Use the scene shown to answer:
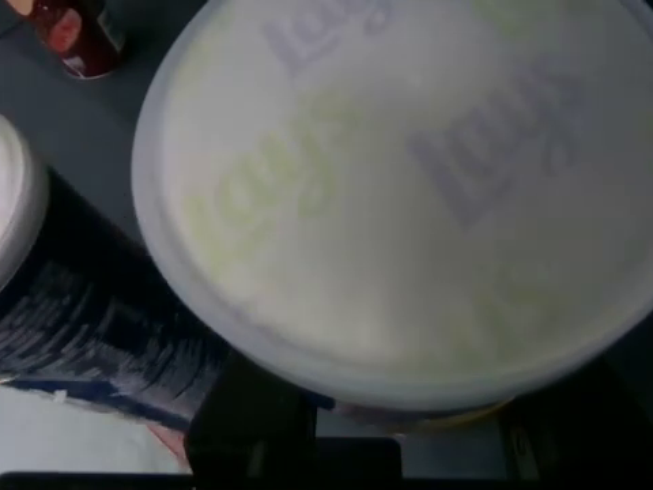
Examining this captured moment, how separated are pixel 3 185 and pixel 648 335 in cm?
30.0

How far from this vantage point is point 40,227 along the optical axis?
0.092 metres

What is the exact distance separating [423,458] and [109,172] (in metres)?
0.316

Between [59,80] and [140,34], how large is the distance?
0.289ft

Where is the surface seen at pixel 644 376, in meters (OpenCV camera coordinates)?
(0.177, 0.074, 0.235)

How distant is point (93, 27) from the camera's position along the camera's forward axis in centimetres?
39.4

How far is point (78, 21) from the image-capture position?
0.380 m

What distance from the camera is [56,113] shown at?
16.48 inches

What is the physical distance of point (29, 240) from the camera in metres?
0.089

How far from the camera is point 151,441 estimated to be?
0.274 metres

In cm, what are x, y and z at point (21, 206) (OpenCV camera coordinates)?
(-5.7, -0.7, 8.8)

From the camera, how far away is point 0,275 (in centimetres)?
8.6

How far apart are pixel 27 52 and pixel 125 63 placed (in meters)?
0.117

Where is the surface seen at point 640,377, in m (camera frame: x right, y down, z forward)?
(0.175, 0.074, 0.236)

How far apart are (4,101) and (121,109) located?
12.3cm

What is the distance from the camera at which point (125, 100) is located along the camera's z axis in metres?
0.412

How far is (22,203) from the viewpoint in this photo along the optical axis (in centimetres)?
8.9

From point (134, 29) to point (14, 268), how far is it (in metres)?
0.454
